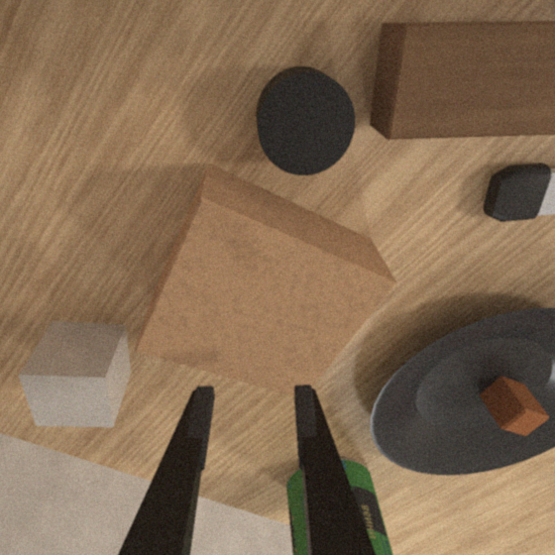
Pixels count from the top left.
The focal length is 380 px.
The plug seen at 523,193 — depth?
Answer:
Maybe 16.4 cm.
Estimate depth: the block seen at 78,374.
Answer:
17.1 cm, roughly.
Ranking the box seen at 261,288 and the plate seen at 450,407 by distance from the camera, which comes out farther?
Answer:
The plate is farther.
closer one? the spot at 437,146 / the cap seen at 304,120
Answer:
It's the cap seen at 304,120.
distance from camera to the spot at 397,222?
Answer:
Estimated at 17.9 cm.
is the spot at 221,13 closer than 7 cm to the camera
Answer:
no
